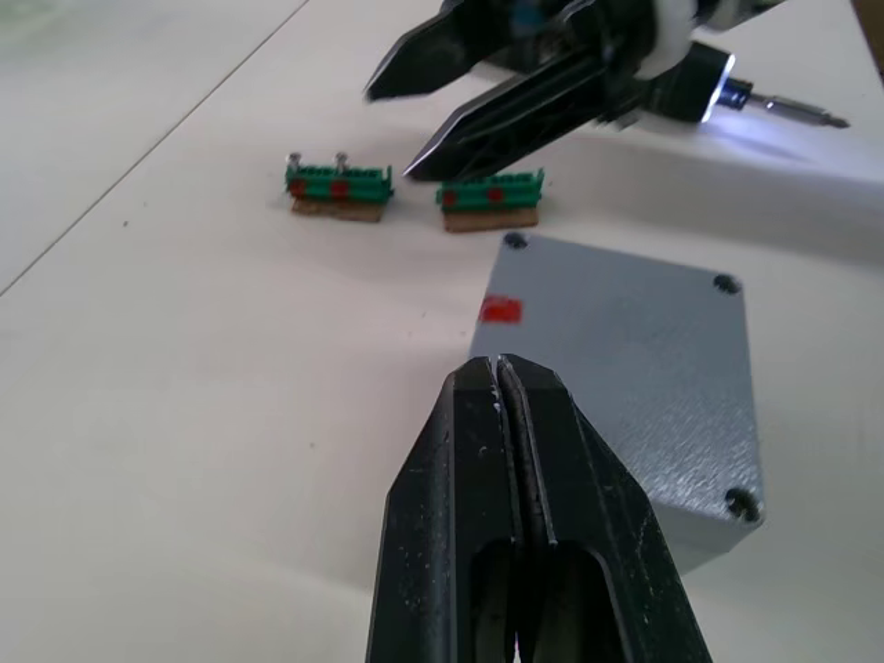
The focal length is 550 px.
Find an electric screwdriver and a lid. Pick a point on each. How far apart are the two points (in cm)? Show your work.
Electric screwdriver: pixel (718, 94), depth ≈ 29.0 cm
Lid: pixel (615, 362), depth ≈ 14.0 cm
Gap in the image plane ≈ 17.0 cm
Depth gap = 29.0 − 14.0 = 15.0 cm
Straight-line distance = √(gap in the image plane² + depth gap²) = √(17.0² + 15.0²) = 22.7 cm
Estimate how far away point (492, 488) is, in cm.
6.3
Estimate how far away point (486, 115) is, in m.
0.176
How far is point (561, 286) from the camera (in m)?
0.154
